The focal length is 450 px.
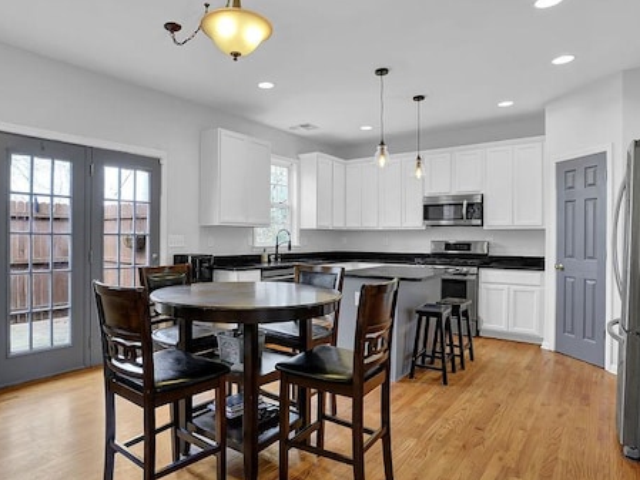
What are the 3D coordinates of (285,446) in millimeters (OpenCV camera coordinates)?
(-172, 991, 2196)

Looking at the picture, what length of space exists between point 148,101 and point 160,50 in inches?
40.1

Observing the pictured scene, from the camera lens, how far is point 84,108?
3811 mm

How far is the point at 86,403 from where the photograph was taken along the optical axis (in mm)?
3141

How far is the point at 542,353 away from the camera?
200 inches

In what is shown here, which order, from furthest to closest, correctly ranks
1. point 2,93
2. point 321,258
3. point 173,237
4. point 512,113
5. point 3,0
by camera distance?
point 321,258
point 512,113
point 173,237
point 2,93
point 3,0

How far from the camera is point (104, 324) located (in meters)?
1.97

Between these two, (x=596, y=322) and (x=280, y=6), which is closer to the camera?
(x=280, y=6)

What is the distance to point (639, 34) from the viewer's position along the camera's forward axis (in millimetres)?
3602

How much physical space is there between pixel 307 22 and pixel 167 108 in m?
2.11

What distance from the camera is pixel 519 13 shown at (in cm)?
316

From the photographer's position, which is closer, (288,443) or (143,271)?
(288,443)

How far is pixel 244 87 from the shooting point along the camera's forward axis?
14.6ft

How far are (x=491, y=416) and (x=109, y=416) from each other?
2.53m

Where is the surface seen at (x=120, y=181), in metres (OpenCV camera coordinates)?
(-1.91, -0.56, 4.12)

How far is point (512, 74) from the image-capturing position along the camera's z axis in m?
4.36

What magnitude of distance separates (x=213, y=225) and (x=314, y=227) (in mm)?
1843

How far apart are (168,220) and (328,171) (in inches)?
111

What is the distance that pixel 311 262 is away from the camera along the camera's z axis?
683 centimetres

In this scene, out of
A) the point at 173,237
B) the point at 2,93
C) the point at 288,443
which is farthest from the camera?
the point at 173,237

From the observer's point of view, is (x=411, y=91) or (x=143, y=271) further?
(x=411, y=91)

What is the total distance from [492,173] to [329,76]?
2744 millimetres

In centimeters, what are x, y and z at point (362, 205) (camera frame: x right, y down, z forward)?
(62, -52, 695)
